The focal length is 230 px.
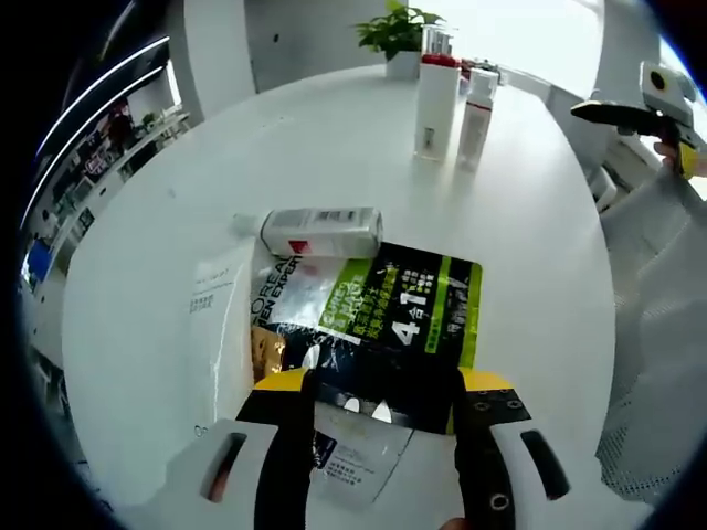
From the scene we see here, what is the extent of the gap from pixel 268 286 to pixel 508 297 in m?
0.17

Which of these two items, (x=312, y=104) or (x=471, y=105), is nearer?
(x=471, y=105)

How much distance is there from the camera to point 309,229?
144mm

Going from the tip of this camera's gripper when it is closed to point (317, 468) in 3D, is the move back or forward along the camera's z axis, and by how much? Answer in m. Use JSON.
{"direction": "back", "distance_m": 0.036}

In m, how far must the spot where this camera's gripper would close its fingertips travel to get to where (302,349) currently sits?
0.04

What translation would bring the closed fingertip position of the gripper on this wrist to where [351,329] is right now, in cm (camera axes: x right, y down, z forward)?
(-1.2, -1.7, 1.1)

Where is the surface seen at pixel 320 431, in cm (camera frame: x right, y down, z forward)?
(-3.0, 8.4, 10.1)

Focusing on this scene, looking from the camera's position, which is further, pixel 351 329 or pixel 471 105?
pixel 471 105

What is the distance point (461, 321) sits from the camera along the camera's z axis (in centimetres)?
13.6

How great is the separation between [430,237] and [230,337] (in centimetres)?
15.8

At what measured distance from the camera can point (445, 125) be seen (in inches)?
8.32

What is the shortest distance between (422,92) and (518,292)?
0.21m

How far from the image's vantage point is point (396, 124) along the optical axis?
32.7cm

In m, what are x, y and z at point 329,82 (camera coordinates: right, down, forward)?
(-0.180, -0.725, 0.660)

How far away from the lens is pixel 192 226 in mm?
201

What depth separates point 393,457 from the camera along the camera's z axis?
9.3cm

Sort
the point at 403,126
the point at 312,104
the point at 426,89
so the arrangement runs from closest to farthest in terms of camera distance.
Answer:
the point at 426,89, the point at 403,126, the point at 312,104

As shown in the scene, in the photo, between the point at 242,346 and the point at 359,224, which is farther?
the point at 359,224

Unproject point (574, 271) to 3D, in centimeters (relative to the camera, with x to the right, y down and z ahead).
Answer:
(18.5, -0.1, 16.0)

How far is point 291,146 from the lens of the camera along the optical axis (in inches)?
11.44

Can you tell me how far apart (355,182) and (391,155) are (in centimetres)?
7.4

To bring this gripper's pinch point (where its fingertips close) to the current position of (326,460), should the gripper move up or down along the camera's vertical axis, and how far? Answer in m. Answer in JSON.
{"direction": "down", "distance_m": 0.049}

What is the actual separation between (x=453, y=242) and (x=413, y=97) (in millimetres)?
496

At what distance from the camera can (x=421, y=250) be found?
16.6 cm

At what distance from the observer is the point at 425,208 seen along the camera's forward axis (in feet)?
0.66

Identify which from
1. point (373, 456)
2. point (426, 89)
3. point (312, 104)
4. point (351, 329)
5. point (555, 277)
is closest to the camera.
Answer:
point (373, 456)

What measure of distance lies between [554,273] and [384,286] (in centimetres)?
14.8
